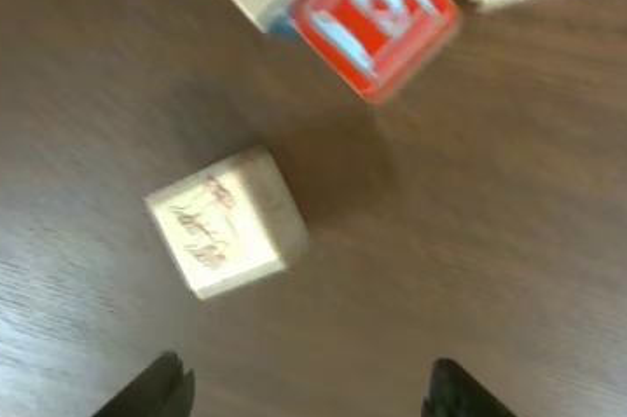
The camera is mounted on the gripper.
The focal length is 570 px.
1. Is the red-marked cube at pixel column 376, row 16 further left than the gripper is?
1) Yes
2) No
2
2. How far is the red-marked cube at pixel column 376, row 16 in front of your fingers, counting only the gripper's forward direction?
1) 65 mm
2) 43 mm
1
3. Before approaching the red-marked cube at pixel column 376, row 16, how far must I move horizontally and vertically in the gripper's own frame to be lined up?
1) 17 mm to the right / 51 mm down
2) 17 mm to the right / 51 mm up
2
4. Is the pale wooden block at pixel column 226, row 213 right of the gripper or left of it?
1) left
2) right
1
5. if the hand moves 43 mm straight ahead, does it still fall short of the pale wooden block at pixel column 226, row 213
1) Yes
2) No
1
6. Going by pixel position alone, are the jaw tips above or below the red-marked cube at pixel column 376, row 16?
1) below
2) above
1
